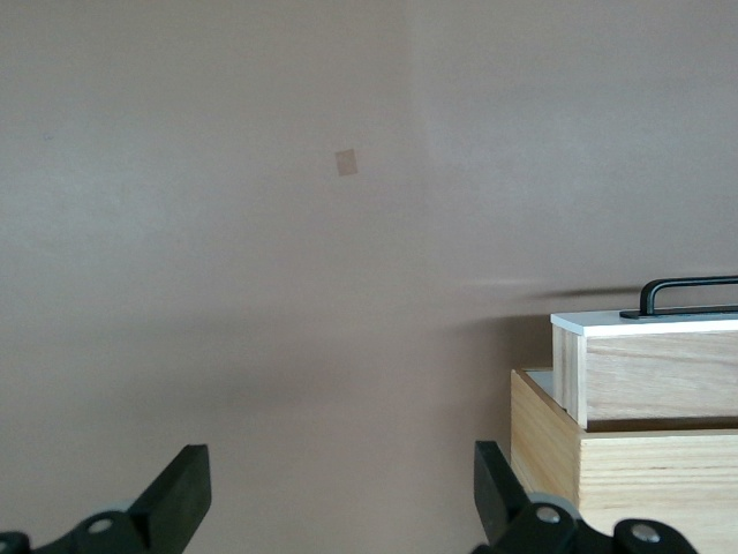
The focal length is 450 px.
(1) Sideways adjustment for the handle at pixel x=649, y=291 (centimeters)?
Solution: Looks like 30.1 centimeters right.
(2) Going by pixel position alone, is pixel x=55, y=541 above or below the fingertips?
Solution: In the camera image, pixel x=55, y=541 is below the fingertips.
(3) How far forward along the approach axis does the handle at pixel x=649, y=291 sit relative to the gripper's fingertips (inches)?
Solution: Estimated 12.0 inches.
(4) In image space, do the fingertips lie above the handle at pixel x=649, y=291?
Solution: No.
